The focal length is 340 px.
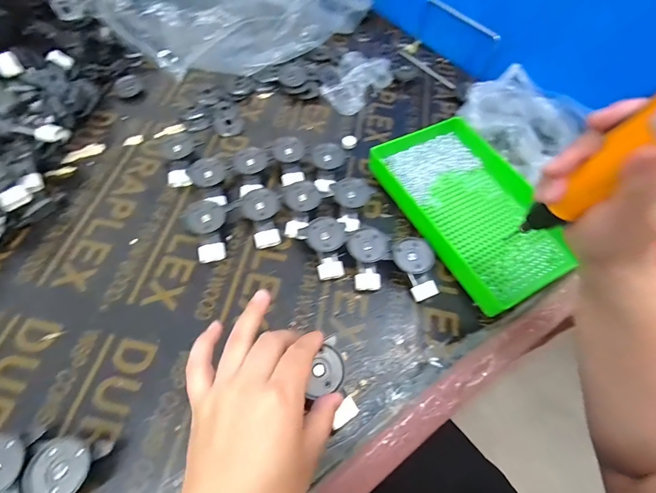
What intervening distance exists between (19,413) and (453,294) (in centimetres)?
42.5

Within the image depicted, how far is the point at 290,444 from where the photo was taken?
0.197m

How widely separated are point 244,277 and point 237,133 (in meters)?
0.233

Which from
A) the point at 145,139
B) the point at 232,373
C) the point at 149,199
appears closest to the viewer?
the point at 232,373

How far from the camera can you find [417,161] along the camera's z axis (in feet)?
1.511

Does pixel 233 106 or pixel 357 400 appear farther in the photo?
pixel 233 106

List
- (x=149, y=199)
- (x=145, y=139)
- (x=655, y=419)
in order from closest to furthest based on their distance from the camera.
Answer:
(x=655, y=419), (x=149, y=199), (x=145, y=139)

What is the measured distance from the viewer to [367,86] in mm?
539

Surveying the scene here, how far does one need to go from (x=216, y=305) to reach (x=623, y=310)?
14.30 inches

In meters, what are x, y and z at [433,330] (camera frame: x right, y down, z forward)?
(0.112, 0.089, 0.362)

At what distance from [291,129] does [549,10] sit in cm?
36.4

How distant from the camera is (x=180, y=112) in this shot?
50.1 centimetres

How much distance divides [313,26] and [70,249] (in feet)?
1.586

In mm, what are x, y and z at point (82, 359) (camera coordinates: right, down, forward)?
(-233, 107, 324)

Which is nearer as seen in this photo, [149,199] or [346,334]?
[346,334]

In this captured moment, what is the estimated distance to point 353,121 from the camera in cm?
51.9

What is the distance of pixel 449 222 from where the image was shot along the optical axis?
422 millimetres

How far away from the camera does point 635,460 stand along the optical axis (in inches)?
11.89

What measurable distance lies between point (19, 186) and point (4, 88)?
16.4cm

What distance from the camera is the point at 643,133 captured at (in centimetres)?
19.8

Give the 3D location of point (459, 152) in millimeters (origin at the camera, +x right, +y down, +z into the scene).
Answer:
(182, -131, 474)

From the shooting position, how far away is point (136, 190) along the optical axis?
1.418 ft

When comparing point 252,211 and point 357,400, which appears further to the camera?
point 252,211
